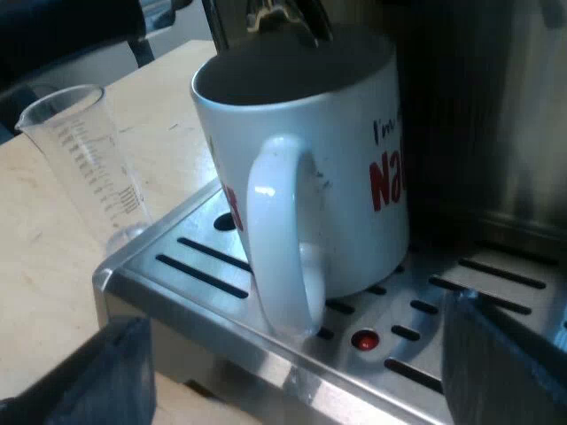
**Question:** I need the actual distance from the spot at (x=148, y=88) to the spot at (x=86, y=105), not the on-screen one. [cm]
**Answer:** 32.0

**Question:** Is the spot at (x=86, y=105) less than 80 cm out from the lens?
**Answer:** yes

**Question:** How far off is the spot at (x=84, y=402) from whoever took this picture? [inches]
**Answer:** 3.2

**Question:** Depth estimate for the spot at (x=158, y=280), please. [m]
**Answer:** 0.272

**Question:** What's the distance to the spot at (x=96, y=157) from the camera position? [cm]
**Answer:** 34.1

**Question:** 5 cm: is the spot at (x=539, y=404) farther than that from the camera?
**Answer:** yes

